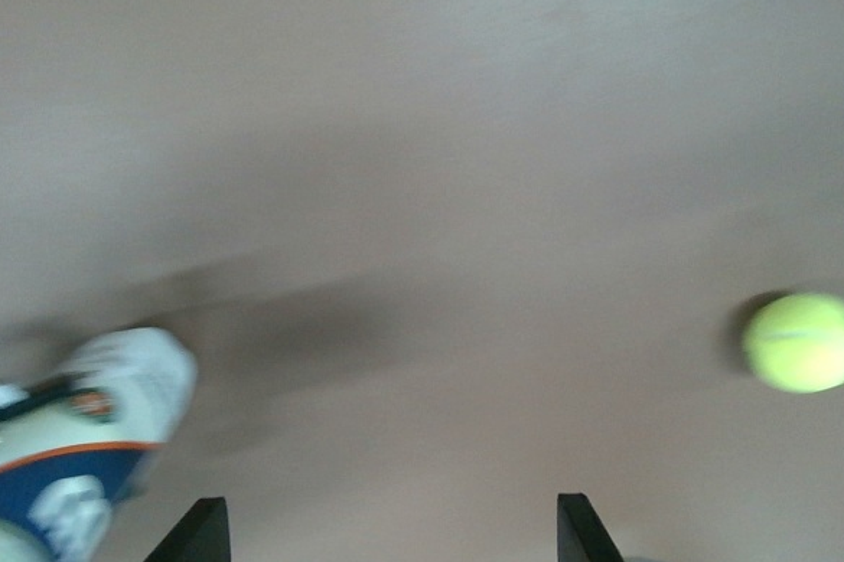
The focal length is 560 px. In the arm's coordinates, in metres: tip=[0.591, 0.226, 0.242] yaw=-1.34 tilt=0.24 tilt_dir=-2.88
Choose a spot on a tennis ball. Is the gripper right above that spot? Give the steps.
Tennis ball: at (807, 342)
Spot straight below the gripper: (408, 265)
Offset right in the image ≈ 0.266 m
Offset up in the image ≈ -0.044 m
Image right, in the arm's axes = (cos(yaw), sin(yaw)) = (cos(-1.34), sin(-1.34)) = (0.229, -0.973)
Image up, in the arm's axes = (-sin(yaw), cos(yaw)) = (0.973, 0.229)
Move = offset right · image right + offset up · image up = 0.266 · (0.229, -0.973) + (-0.044) · (0.973, 0.229) = (0.018, -0.269) m
Goal = tip + move = (0.591, 0.226) + (0.018, -0.269) = (0.609, -0.043) m
Length of the move = √(0.018² + (-0.269)²) = 0.270 m
Lined up (within 0.02 m)? 0.270 ≥ 0.02, so no
